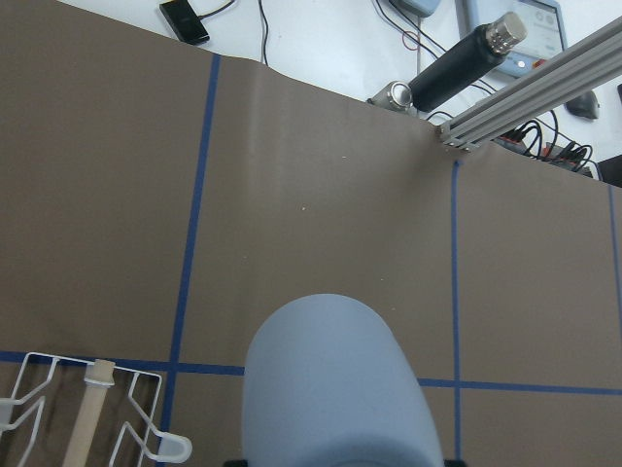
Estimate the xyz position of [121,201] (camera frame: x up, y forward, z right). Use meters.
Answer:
(0.038, 0.512, -0.214)

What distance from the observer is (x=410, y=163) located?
696 millimetres

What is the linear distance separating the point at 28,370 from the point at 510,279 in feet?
2.22

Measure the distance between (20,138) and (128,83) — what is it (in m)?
0.14

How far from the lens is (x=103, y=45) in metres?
0.54

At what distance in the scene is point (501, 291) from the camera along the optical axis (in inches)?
28.49

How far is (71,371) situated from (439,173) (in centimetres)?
56.9

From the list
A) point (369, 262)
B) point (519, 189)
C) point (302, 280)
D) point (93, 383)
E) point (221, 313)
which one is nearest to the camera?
point (93, 383)

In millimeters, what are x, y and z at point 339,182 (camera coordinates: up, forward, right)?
(75, 636, 40)

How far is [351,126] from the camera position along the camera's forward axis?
2.173 ft

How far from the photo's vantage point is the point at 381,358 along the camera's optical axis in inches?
6.47

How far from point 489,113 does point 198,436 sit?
1.874 feet

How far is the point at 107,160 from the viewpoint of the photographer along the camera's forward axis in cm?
51.4

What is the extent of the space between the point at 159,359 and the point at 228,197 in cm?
20.6

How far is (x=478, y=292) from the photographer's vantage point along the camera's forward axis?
70.4 centimetres

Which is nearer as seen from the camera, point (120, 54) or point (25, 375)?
point (25, 375)

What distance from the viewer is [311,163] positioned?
62.3cm

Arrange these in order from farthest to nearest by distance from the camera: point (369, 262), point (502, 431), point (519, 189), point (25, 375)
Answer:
point (519, 189)
point (502, 431)
point (369, 262)
point (25, 375)

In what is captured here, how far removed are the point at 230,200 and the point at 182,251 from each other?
0.287 ft

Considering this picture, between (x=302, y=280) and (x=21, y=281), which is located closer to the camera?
(x=21, y=281)

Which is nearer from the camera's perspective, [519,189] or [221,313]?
[221,313]

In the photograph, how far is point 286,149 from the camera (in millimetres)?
610

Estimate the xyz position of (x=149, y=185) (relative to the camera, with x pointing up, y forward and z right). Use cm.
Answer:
(5.8, 52.7, -18.9)
